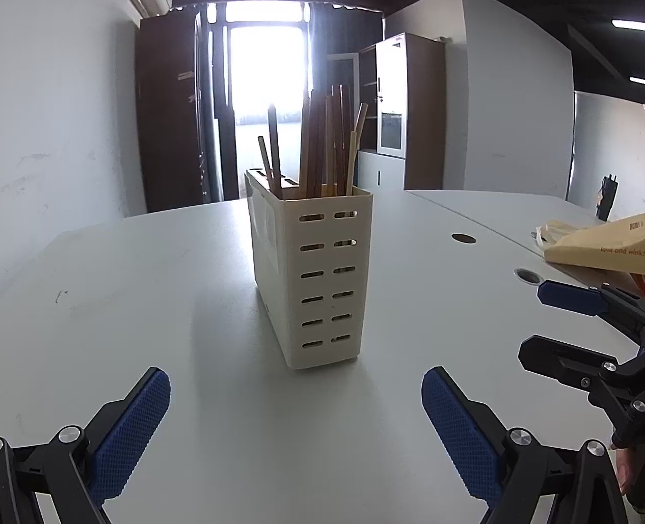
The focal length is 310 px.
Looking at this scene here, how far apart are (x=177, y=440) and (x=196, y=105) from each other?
221.7 cm

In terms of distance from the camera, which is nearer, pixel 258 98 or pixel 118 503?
pixel 118 503

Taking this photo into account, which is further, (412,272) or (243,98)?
(243,98)

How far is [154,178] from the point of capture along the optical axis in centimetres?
199.4

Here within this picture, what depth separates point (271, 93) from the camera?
2.98 m

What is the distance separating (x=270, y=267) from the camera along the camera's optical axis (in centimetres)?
29.9

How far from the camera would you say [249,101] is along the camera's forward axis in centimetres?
295.5

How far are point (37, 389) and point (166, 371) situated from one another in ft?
0.58

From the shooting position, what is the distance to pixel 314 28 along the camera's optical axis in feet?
8.53

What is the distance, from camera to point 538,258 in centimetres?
58.4

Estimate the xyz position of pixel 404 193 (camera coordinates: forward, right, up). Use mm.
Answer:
(1032, 281, 236)

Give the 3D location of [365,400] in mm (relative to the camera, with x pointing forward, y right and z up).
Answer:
(272, 42, -129)

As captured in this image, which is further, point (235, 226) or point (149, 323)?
point (235, 226)

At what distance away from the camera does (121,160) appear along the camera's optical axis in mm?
1488

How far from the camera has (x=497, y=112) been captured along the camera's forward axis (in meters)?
2.07

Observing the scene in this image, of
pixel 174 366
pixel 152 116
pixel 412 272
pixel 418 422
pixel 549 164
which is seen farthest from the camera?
pixel 549 164

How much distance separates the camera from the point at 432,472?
197 mm

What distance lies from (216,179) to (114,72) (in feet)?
5.96

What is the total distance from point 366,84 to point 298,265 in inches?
116.55

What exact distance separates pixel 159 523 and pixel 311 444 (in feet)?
0.47

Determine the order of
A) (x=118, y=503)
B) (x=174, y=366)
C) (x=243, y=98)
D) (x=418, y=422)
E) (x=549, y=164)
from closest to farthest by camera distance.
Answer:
(x=118, y=503) < (x=418, y=422) < (x=174, y=366) < (x=549, y=164) < (x=243, y=98)

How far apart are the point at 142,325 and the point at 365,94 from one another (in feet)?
9.72

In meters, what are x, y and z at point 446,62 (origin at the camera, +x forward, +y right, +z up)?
(2.054, 1.046, 1.649)
